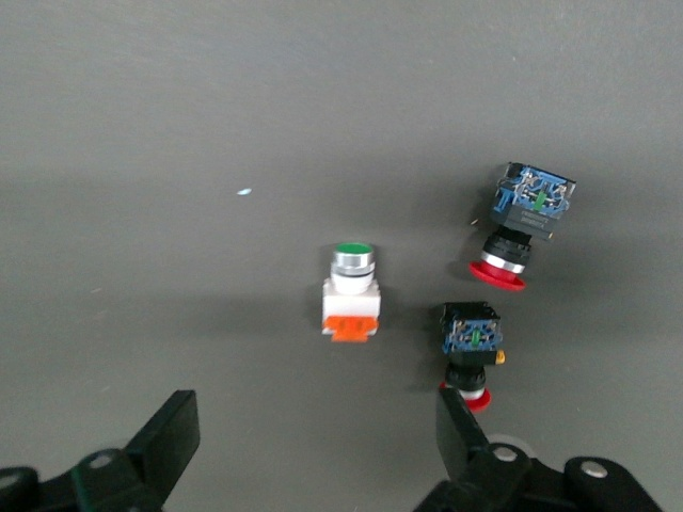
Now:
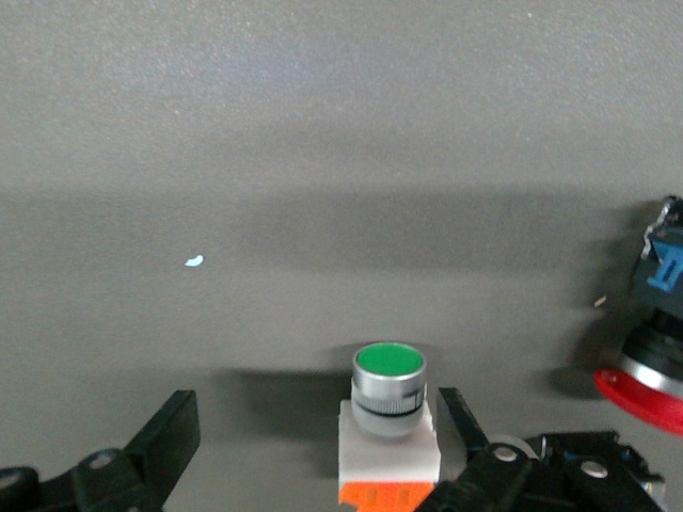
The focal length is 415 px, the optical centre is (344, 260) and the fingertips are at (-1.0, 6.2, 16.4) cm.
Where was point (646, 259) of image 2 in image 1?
[496, 197]
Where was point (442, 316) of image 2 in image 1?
[384, 228]
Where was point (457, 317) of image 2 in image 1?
[392, 229]
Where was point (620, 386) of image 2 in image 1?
[482, 268]
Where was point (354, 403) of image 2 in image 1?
[333, 273]
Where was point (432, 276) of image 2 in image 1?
[379, 205]
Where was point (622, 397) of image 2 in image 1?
[483, 274]
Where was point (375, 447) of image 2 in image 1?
[344, 295]
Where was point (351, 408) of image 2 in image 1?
[332, 279]
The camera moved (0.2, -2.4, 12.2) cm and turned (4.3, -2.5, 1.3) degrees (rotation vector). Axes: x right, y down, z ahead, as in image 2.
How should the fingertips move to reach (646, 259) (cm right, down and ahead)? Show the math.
Match in image 1: (496, 197)
Lens distortion: small
Corrected for the turn = (496, 197) rotated by (-4.3, 2.5, -1.3) degrees = (514, 224)
Parallax in x = 514 - 646 = -132 px
Pixels from centre = 514 - 344 = 170 px
Depth = (focal length × move right - pixels from centre × move ahead) / parallax = (415 × 0.2 - 170 × 12.2) / (-132) = (83 - 2074) / (-132) = -1991 / (-132) = 15.1 cm
Right of the camera = (x - centre x) × depth / focal length = (646 - 344) × 15.1 / 415 = 11.0 cm
Down from the camera = (y - centre y) × depth / focal length = (259 - 260) × 15.1 / 415 = 0.0 cm
From the fingertips = (right, down, depth) - fingertips = (11.0, 0.0, 15.1) - (-1.0, 6.2, 16.4) = (12.0, -6.2, -1.3) cm
Would closing now pinch that exact spot? no
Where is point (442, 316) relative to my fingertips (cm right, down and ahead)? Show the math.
Match in image 1: (384, 228)
Lens distortion: small
Corrected for the turn = (384, 228) rotated by (-4.3, 2.5, -1.3) degrees = (402, 258)
Parallax in y = 258 - 316 = -58 px
Pixels from centre = 258 - 260 = -2 px
Depth = (focal length × move down - pixels from centre × move ahead) / parallax = (415 × (-2.4) - (-2) × 12.2) / (-58) = (-996 - (-24.4)) / (-58) = -971.6 / (-58) = 16.8 cm
Right of the camera = (x - centre x) × depth / focal length = (442 - 344) × 16.8 / 415 = 4.0 cm
Down from the camera = (y - centre y) × depth / focal length = (316 - 260) × 16.8 / 415 = 2.3 cm
From the fingertips = (right, down, depth) - fingertips = (4.0, 2.3, 16.8) - (-1.0, 6.2, 16.4) = (5.0, -3.9, 0.4) cm
Would closing now pinch that exact spot? no
